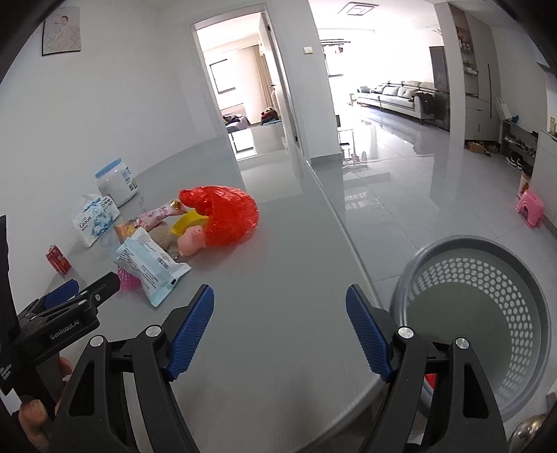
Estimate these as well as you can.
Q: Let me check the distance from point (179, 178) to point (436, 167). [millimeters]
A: roughly 2445 millimeters
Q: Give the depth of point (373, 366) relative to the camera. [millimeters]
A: roughly 70 millimeters
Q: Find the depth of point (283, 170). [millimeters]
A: roughly 460 millimeters
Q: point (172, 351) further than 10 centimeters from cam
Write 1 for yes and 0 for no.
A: 0
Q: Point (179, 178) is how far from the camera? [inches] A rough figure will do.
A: roughly 25 inches
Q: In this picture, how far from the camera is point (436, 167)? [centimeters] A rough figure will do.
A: roughly 181 centimeters
